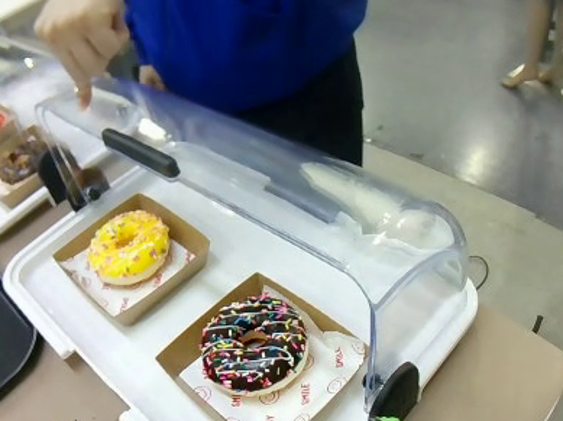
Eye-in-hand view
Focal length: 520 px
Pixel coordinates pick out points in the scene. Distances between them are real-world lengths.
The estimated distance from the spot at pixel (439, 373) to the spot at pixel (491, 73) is 254.6 centimetres.
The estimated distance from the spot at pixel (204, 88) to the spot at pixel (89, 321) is 41.5 centimetres.
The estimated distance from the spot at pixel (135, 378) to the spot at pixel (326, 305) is 19.4 centimetres.
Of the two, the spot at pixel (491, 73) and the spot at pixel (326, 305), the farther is the spot at pixel (491, 73).
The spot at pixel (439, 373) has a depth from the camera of 42.7 centimetres.
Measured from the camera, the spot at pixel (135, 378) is 45.8 centimetres away.
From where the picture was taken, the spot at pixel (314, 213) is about 33.6 centimetres away.
